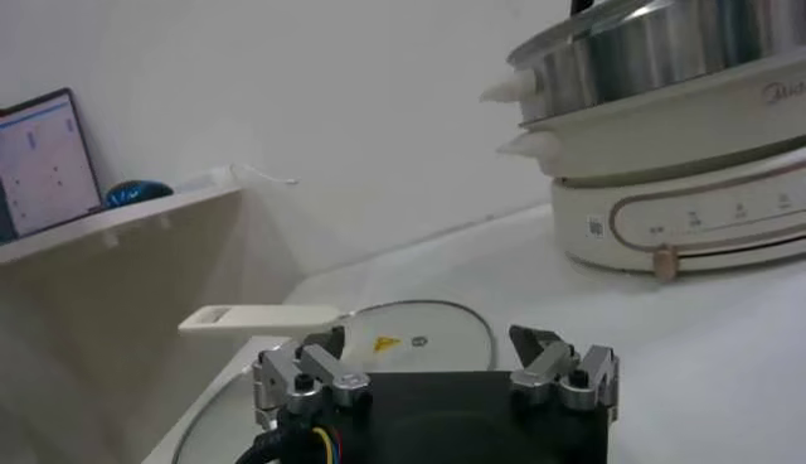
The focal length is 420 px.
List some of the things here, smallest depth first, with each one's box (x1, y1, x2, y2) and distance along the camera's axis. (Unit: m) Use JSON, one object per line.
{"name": "blue computer mouse", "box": [106, 180, 174, 208], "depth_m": 0.549}
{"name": "laptop", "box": [0, 88, 102, 243], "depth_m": 0.779}

